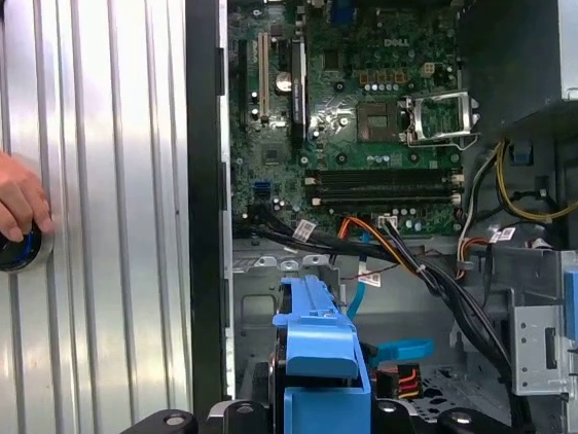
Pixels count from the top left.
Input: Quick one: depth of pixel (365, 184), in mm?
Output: 415 millimeters
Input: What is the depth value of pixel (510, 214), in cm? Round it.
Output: 40 centimeters
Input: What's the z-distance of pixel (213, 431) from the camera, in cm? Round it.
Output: 11 centimeters
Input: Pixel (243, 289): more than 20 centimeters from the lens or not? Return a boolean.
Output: true
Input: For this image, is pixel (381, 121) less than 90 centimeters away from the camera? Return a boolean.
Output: true
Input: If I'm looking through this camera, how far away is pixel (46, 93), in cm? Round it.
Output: 44 centimeters
